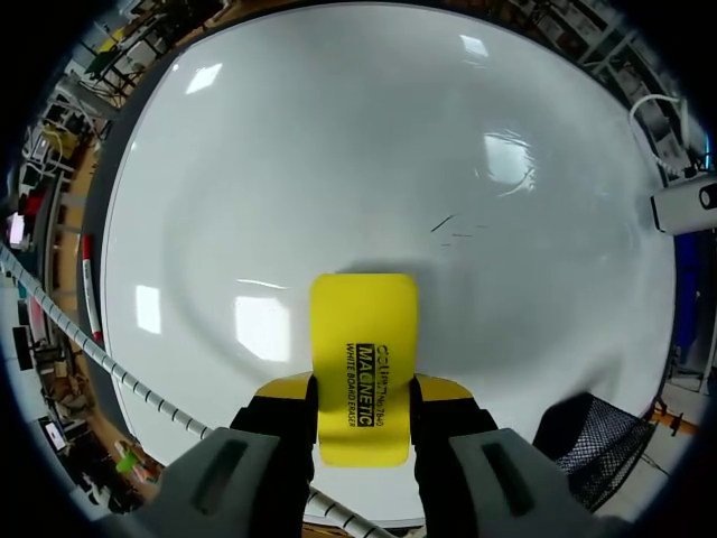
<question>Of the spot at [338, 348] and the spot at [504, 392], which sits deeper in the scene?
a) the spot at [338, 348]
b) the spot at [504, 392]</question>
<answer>b</answer>
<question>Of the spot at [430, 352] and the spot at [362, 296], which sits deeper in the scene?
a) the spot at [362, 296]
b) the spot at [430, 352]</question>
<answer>b</answer>
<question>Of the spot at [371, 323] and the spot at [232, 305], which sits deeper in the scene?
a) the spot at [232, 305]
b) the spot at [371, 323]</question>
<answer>a</answer>
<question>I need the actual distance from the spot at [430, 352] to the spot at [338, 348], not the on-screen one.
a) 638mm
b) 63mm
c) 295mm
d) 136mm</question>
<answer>b</answer>
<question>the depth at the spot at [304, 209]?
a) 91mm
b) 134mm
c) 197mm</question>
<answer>b</answer>
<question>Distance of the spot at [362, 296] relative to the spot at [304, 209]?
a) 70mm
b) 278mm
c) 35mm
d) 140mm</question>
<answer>a</answer>
